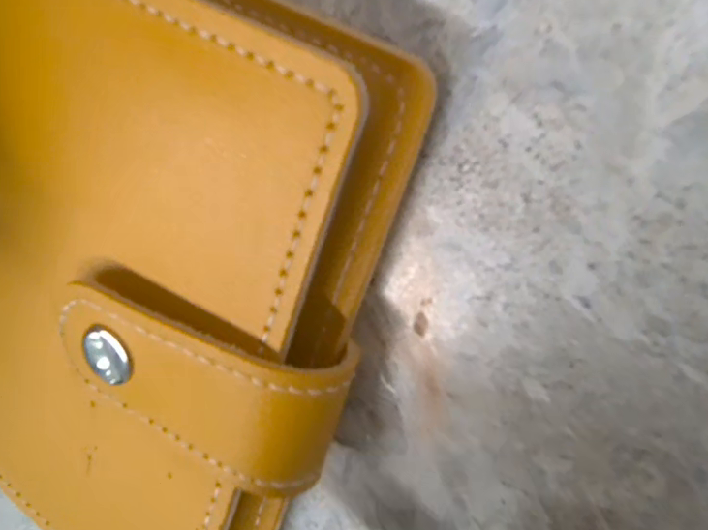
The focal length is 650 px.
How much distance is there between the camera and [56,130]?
0.332 feet

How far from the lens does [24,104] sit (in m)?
0.103

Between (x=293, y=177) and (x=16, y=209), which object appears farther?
(x=16, y=209)

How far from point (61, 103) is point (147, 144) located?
1.8cm

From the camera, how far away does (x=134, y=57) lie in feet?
0.298

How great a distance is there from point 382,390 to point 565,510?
0.031m

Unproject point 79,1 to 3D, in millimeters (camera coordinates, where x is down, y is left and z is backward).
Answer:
(-36, 41, -92)

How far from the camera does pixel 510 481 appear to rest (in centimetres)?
10.1

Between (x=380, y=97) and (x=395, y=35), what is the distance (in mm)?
12

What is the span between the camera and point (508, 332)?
9.6cm

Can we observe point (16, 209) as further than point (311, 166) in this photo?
Yes

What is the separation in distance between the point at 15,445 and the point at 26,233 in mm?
44

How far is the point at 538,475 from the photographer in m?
0.099

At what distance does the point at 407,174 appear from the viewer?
0.093 metres

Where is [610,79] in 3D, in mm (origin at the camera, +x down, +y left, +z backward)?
(-22, -32, -83)

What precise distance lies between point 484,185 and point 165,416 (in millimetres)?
59

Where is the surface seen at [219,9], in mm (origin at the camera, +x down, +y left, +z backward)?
(-32, 18, -85)

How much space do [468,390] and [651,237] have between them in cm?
3.4

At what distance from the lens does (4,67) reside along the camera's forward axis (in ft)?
0.339

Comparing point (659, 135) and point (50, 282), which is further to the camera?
point (50, 282)

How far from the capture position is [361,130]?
0.082 meters
